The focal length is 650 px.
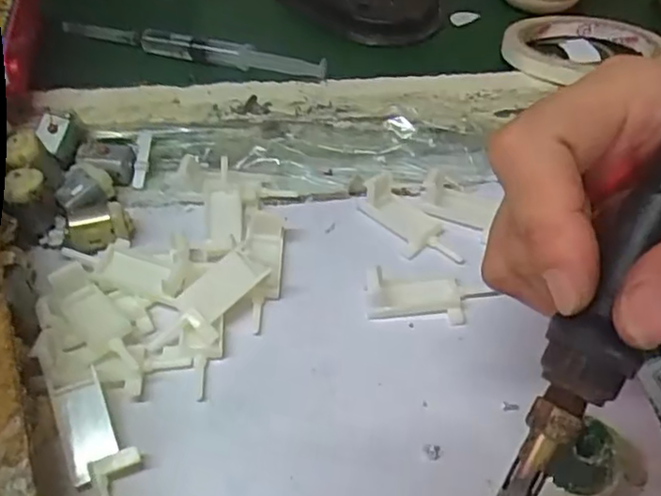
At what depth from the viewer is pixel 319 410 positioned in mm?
258

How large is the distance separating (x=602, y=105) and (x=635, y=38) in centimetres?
30.1

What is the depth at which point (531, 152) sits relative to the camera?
0.160 m

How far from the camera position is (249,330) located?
28.0cm

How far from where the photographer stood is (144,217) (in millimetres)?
325

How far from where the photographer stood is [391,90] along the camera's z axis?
370 mm

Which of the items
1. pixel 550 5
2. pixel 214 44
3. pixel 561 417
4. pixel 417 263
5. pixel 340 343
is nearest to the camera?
pixel 561 417

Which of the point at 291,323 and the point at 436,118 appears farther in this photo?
the point at 436,118

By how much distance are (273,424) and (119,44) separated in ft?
0.907

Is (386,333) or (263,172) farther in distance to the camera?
(263,172)

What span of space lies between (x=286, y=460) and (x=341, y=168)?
15.9 centimetres

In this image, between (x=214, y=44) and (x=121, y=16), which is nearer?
(x=214, y=44)

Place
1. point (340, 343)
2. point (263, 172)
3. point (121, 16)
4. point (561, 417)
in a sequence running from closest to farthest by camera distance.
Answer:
point (561, 417)
point (340, 343)
point (263, 172)
point (121, 16)

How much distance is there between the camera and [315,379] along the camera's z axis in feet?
0.877

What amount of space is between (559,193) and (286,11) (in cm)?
35.1

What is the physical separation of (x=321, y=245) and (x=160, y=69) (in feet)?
0.569

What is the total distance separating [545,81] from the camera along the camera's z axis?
37.7cm

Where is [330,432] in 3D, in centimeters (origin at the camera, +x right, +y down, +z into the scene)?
(0.0, 7.1, 25.2)

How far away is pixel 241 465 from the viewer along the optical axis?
0.241 metres

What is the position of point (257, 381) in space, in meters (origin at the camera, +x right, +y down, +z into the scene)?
(-0.030, 0.054, 0.265)

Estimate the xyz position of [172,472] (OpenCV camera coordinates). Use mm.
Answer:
(-58, 82, 240)

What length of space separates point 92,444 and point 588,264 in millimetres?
181

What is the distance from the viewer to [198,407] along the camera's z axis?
10.12 inches
